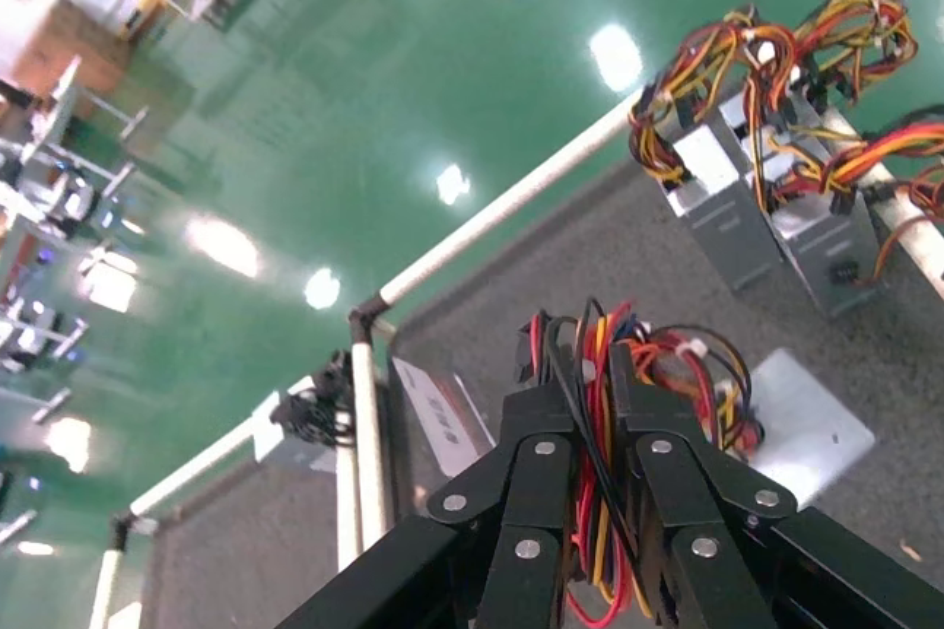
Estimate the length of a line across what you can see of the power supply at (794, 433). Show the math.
Physical span ~ 11.5 cm
Edge pixels: (752, 392), (839, 475)
Span in pixels = sqrt((839 - 752)**2 + (475 - 392)**2) = 120 px
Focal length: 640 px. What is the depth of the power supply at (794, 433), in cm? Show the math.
Depth = focal length * physical span / span in pixels = 640 * 11.5 / 120 = 61.3 cm
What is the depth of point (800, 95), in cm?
53.1
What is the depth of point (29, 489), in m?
2.77
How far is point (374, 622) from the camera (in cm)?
8.5
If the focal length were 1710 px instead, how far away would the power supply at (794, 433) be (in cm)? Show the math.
Depth = focal length * physical span / span in pixels = 1710 * 11.5 / 120 = 163.9 cm
